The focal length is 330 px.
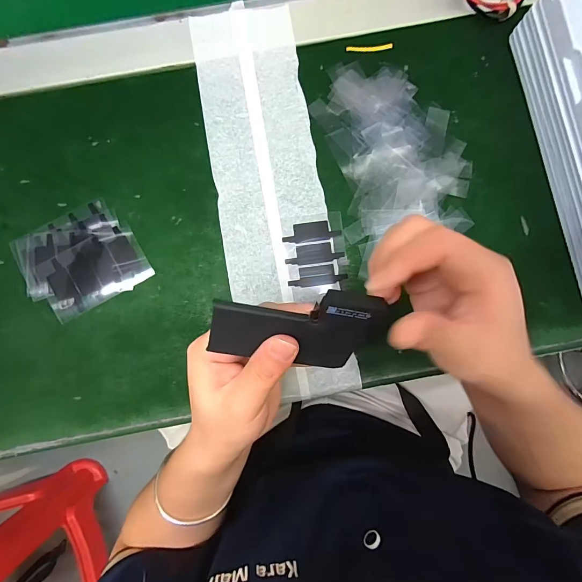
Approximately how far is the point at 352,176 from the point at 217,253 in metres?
0.133

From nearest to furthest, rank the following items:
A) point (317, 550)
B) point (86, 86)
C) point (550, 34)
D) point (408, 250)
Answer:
point (408, 250), point (317, 550), point (550, 34), point (86, 86)

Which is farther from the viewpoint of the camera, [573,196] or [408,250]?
[573,196]

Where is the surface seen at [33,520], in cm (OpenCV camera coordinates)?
(-60.0, 53.5, 77.8)

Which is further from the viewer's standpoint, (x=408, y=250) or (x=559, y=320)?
(x=559, y=320)

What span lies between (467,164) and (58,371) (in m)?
0.382

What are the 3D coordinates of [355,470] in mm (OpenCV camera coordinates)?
(58, 163, 302)

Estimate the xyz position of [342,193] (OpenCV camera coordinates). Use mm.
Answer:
(44, -83, 285)

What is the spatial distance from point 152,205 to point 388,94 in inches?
8.84

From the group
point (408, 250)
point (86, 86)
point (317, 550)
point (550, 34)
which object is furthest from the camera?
point (86, 86)

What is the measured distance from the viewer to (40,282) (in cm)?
27.6

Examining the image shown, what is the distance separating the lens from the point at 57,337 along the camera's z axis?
0.898ft

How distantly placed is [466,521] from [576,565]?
0.192ft

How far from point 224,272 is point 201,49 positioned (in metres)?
0.196

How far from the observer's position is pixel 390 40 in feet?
0.949

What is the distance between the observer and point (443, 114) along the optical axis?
0.288 metres

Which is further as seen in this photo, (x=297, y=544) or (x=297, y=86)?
(x=297, y=86)

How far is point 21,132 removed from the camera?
0.945 ft

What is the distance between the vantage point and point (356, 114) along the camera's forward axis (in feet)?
0.949

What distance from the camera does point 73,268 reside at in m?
0.278

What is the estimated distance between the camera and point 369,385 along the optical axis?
0.273 m

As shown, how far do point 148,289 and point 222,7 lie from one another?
258 millimetres

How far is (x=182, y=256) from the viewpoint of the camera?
28.0 centimetres
